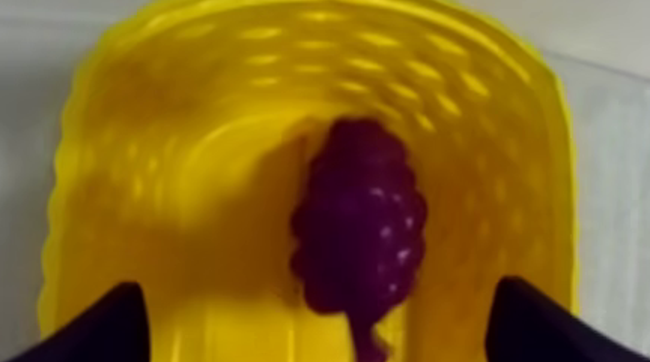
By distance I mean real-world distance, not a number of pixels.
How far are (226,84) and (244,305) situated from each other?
11.2 centimetres

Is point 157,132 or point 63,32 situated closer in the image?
point 157,132

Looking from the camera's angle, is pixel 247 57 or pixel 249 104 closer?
pixel 247 57

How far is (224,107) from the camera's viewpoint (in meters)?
0.294

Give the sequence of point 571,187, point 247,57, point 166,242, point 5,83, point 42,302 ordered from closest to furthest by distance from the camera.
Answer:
1. point 42,302
2. point 571,187
3. point 247,57
4. point 166,242
5. point 5,83

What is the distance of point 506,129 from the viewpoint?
24.3 centimetres

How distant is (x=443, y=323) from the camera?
0.288 metres

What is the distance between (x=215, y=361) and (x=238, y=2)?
0.581ft

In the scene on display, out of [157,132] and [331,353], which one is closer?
[157,132]

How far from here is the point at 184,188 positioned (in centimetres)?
29.6

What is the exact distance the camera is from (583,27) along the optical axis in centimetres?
31.9

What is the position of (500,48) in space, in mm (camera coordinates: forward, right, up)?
(224, 71, 53)

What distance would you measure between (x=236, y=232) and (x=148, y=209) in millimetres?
51

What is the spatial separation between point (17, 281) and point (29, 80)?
4.69 inches

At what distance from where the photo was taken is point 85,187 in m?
0.201

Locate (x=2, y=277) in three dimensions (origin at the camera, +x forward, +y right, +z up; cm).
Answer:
(28.5, -17.9, -5.4)

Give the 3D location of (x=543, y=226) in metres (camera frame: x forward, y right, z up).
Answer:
(0.216, 0.086, -0.018)

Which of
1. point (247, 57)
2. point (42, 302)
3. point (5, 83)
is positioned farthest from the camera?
point (5, 83)

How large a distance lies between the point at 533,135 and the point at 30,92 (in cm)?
27.3

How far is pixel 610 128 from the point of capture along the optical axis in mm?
337

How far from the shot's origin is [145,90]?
0.235 meters

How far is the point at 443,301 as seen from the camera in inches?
11.41

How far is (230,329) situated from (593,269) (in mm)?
210
